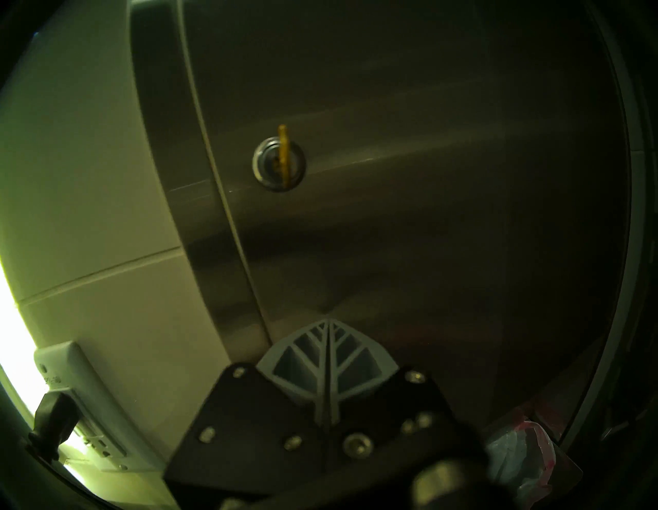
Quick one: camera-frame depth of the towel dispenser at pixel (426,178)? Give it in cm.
13.7 centimetres.
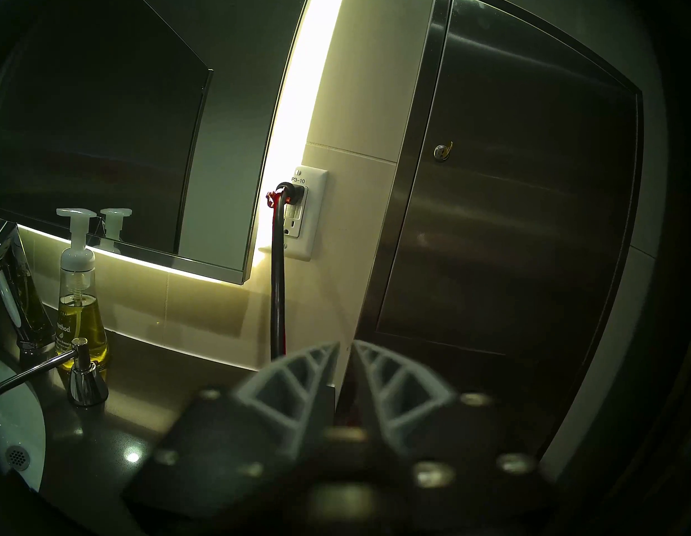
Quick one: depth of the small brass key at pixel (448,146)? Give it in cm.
34.4 centimetres.
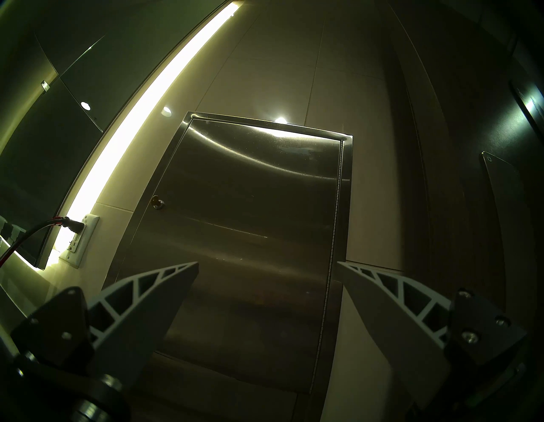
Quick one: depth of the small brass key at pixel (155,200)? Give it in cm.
41.4 centimetres.
